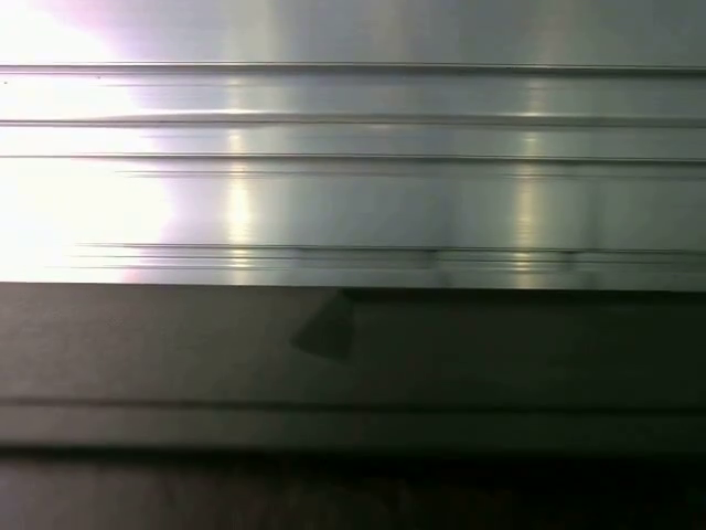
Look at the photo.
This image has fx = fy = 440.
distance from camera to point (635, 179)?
roughly 21.2 cm
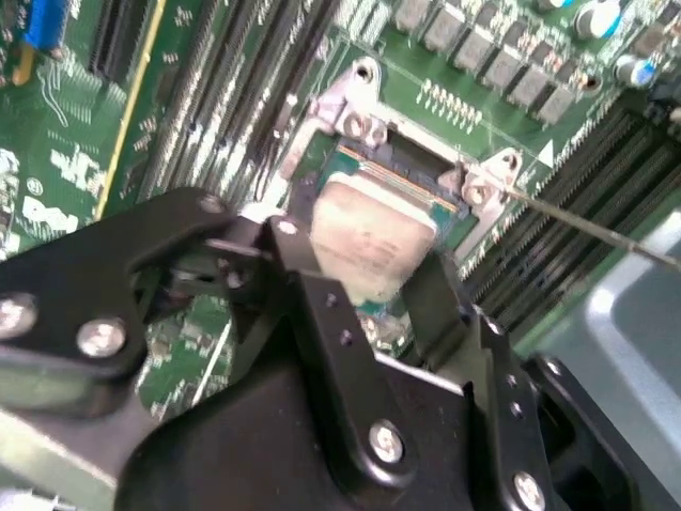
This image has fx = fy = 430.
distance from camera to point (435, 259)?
roughly 14.1 cm
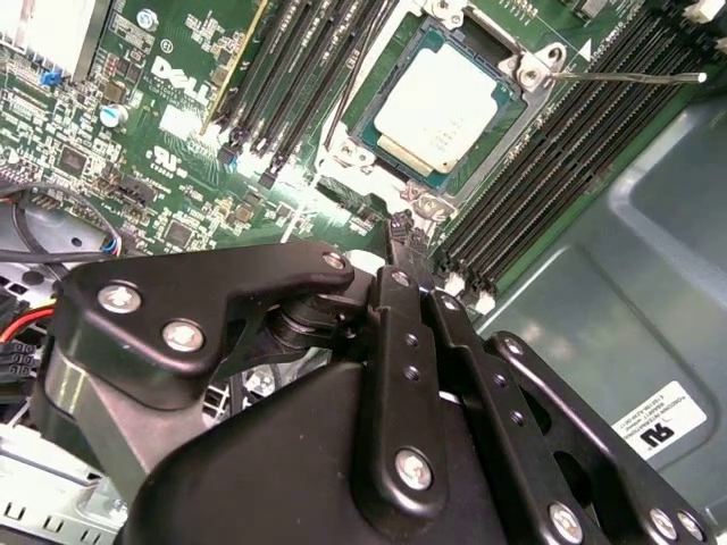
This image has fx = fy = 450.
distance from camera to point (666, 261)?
roughly 16.9 cm
